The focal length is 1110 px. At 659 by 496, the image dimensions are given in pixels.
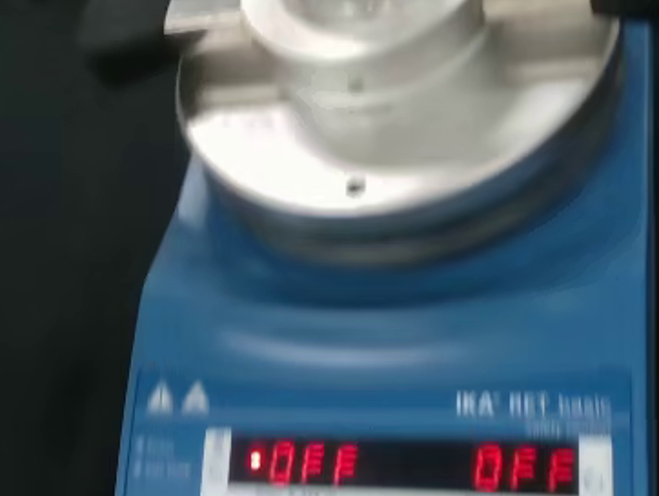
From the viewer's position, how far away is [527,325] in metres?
0.321

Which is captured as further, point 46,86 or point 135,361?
point 46,86

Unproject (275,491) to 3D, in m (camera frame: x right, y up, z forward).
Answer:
(-0.016, -0.072, 0.327)

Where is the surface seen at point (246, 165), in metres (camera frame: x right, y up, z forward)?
(-0.026, 0.026, 0.344)

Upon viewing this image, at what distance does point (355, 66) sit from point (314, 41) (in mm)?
15

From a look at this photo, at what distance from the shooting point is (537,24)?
32.7 centimetres

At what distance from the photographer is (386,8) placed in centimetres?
31.8

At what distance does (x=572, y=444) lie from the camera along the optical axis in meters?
0.305

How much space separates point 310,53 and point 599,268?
0.342ft

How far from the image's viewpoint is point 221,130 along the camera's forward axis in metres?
0.354

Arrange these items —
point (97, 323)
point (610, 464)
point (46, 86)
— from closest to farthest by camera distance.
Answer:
point (610, 464) → point (97, 323) → point (46, 86)

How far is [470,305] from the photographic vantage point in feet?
1.077

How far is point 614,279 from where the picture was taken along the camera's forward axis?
1.050 feet

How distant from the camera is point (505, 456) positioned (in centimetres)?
31.0

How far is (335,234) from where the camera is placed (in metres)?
0.334

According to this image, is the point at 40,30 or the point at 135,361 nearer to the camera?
the point at 135,361

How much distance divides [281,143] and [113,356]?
0.131m

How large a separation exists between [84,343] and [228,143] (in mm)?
128

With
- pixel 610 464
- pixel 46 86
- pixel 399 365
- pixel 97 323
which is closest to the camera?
pixel 610 464

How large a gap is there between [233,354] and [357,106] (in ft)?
0.282

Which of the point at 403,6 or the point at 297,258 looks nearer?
the point at 403,6

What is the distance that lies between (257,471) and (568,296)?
0.345 feet

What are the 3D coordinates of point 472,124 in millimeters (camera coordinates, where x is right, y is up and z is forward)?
(41, 36, 325)
